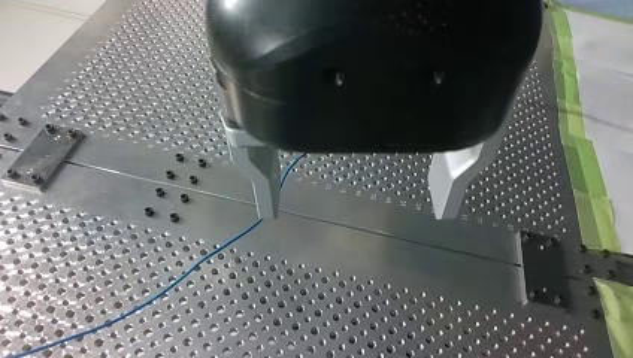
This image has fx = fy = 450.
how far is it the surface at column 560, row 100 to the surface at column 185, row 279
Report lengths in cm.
That's roughly 66 cm.

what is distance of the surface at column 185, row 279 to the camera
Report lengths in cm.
49 cm from the camera.

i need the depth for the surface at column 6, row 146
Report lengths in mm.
About 566 mm.

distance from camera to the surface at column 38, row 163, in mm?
Maybe 550 mm.

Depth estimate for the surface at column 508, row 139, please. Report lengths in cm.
The depth is 69 cm.

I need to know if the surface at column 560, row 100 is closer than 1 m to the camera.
Yes.

